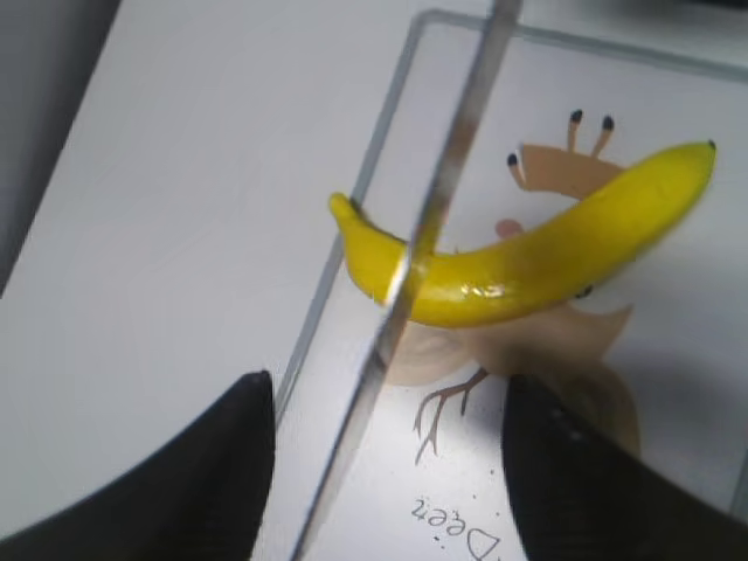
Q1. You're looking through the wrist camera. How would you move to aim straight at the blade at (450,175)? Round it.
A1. Right by 4 centimeters; up by 1 centimeter

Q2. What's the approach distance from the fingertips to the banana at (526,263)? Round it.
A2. ~14 centimeters

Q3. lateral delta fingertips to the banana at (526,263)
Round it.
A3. Right by 6 centimeters

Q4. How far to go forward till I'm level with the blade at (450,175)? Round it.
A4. ~20 centimeters

